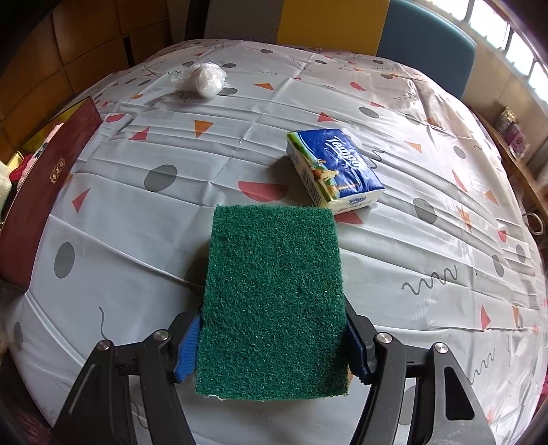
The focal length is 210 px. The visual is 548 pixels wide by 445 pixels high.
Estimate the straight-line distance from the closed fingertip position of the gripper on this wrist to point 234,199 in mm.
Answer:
75

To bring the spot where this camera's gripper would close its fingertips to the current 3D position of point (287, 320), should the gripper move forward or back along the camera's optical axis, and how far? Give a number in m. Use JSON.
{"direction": "back", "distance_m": 0.041}

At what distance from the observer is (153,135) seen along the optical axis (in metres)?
0.182

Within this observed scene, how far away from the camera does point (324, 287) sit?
0.313ft

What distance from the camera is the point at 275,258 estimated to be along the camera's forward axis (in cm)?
10.2

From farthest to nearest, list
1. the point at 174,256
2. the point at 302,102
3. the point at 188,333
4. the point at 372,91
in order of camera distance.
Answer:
1. the point at 372,91
2. the point at 302,102
3. the point at 174,256
4. the point at 188,333

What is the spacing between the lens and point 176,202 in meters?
0.145

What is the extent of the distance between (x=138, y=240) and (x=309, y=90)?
0.962ft

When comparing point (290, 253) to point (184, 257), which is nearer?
point (290, 253)

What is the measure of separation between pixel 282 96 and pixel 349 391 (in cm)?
31.3

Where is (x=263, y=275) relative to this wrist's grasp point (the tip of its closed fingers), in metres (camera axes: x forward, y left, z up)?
(-0.032, 0.005, 0.019)

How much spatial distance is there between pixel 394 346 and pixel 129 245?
167 millimetres

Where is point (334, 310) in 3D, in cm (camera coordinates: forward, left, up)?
(9.0, -2.8, -3.3)

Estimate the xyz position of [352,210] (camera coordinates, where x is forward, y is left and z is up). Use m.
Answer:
(0.150, -0.060, 0.022)

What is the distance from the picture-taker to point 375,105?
0.840 ft

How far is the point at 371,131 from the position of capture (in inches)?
8.32

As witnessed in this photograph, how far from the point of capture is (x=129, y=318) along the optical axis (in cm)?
10.3

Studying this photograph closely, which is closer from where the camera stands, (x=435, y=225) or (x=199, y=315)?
(x=199, y=315)

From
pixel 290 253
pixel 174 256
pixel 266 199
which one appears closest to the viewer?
pixel 290 253

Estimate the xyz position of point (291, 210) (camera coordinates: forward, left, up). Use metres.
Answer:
(0.115, -0.010, 0.016)

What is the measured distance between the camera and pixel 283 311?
3.53 inches

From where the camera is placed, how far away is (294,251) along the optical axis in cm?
10.4

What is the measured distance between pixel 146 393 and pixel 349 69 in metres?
0.574

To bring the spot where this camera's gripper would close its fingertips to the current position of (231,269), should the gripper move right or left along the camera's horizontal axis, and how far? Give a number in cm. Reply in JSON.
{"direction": "left", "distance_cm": 2.1}

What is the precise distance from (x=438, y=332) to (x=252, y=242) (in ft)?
0.501

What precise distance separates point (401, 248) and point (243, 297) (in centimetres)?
12.5

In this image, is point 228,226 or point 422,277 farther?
point 422,277
